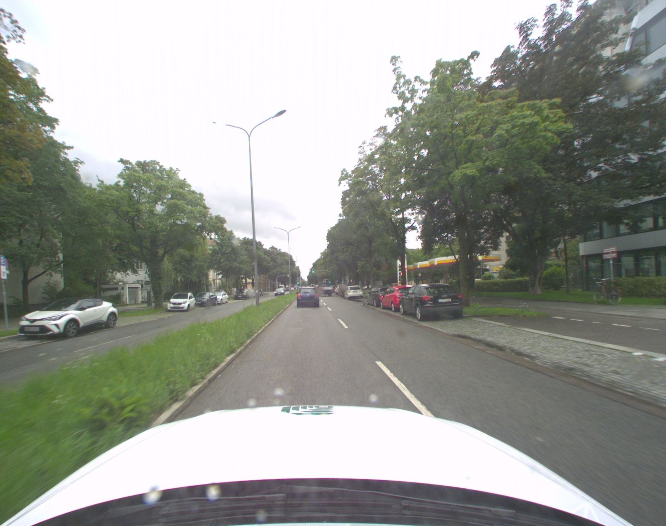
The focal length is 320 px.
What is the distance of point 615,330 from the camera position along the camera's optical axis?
29.6 feet

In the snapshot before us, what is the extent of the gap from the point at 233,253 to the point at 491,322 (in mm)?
44964

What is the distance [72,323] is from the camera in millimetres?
11868

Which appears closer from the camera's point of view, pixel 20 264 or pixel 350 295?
pixel 20 264

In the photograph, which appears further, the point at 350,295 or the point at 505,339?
the point at 350,295

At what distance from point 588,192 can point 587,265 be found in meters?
15.1

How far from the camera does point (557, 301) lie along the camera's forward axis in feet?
56.5

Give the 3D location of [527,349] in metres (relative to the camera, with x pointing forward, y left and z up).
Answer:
(7.59, -4.37, -1.97)

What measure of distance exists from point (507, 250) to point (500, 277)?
901 centimetres

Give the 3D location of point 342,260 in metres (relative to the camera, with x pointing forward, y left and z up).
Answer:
(45.46, -1.03, 0.21)

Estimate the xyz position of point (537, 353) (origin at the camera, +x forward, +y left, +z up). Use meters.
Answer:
(7.20, -4.34, -1.94)

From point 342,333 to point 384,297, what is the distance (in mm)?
9990

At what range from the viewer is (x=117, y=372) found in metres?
3.90

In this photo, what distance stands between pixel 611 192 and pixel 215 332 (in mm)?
22132

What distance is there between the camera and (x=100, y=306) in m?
13.8

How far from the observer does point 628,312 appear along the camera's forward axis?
38.5 ft

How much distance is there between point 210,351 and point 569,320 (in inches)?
447

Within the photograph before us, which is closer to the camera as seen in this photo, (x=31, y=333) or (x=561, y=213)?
(x=31, y=333)

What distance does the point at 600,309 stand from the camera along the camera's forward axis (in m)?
13.2

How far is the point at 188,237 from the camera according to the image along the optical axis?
26.0 metres

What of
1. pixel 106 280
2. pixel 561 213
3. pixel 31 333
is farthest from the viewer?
pixel 106 280

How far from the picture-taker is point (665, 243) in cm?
2493

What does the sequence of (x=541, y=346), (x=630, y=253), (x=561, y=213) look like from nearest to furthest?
(x=541, y=346) → (x=561, y=213) → (x=630, y=253)
